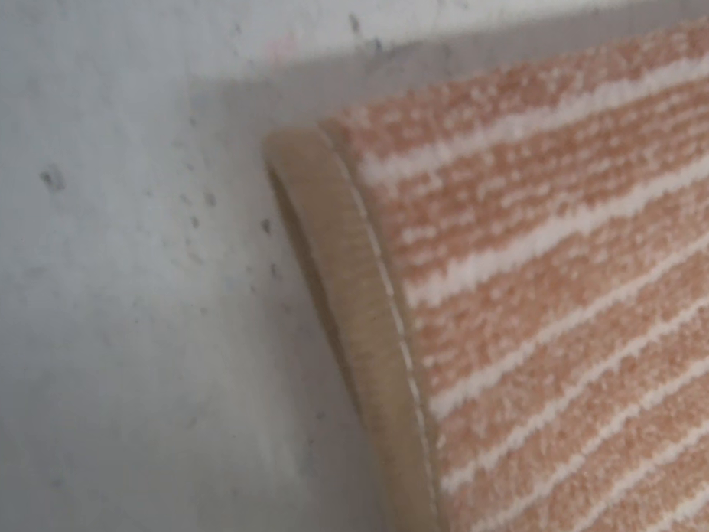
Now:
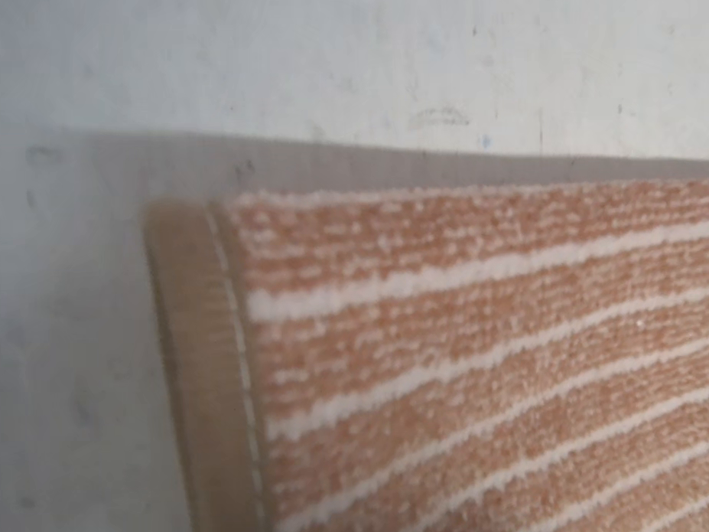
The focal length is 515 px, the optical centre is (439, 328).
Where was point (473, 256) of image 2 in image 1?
moved
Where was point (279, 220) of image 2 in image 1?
moved
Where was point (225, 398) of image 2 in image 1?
moved
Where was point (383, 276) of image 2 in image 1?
moved
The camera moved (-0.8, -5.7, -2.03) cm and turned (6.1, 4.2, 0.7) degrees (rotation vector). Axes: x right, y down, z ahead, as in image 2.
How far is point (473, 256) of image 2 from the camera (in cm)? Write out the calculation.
Same point in image 1: it moved, so can't triangulate
Depth by eye ≈ 8.9 cm
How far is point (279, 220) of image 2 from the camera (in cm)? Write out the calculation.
Same point in image 1: it moved, so can't triangulate
Depth by eye ≈ 7.3 cm
